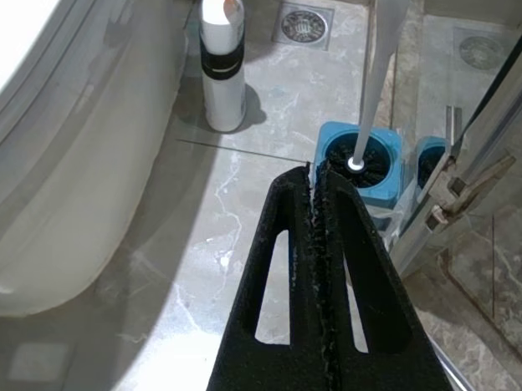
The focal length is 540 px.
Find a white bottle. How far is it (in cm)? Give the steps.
Position in the image: (222, 5)
Opposite edges: (202, 50), (243, 50)
Span in pixels = 243 − 202 = 41 px
Actual span ≈ 5.2 cm
Distance = focal length × actual span ÷ span in pixels = 540 × 5.2 ÷ 41 = 68.5 cm
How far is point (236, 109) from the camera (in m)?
0.791
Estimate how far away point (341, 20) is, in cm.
96.3
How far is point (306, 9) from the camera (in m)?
0.970
